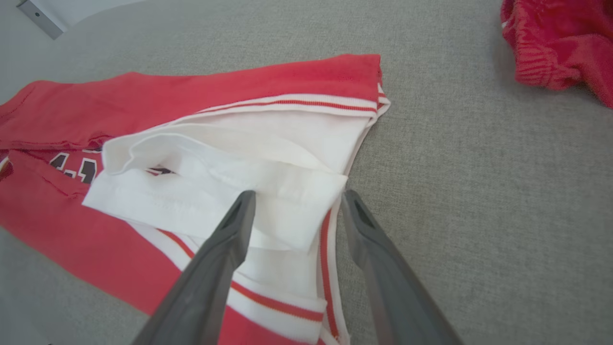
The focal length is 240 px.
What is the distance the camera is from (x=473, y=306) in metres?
0.099

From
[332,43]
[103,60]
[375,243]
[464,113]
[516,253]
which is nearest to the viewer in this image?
[375,243]

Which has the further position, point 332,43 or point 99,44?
point 99,44

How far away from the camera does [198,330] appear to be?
5.5 cm

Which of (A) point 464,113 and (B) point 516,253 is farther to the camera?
(A) point 464,113

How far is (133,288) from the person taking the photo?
14.0 cm

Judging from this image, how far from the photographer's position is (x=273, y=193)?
11.2 centimetres

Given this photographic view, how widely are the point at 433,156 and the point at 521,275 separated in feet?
0.218

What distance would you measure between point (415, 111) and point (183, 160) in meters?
0.138

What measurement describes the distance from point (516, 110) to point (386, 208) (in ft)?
0.309

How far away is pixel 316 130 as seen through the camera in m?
0.133

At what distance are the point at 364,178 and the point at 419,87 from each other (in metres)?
0.073

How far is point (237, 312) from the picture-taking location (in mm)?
106

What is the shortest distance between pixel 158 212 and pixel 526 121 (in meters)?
0.211

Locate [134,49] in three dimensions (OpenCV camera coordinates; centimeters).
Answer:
(-19.6, -14.1, 26.3)

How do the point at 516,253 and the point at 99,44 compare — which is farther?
the point at 99,44

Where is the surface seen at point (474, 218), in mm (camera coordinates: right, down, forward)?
(82, 23, 112)

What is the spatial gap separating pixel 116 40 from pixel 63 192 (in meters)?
0.231

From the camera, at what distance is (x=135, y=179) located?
137 millimetres

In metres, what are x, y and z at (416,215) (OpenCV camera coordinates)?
(0.057, 0.022, 0.118)

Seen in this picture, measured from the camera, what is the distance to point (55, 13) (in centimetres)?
70.1

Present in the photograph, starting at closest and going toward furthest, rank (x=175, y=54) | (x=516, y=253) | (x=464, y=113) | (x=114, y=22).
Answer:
1. (x=516, y=253)
2. (x=464, y=113)
3. (x=175, y=54)
4. (x=114, y=22)

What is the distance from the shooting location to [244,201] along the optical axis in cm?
9.6
